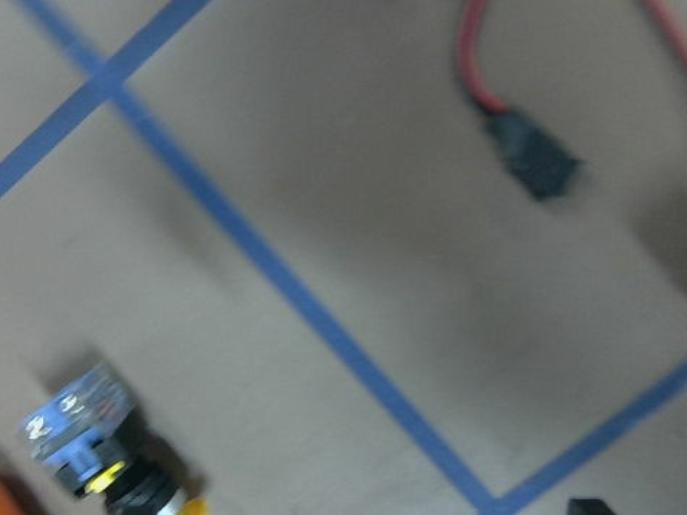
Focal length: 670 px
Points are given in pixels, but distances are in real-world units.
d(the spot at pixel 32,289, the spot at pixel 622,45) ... 254 mm
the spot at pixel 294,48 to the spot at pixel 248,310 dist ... 106 mm
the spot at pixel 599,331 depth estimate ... 280 mm
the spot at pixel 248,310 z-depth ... 274 mm
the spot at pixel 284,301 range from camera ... 274 mm
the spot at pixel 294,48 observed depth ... 260 mm
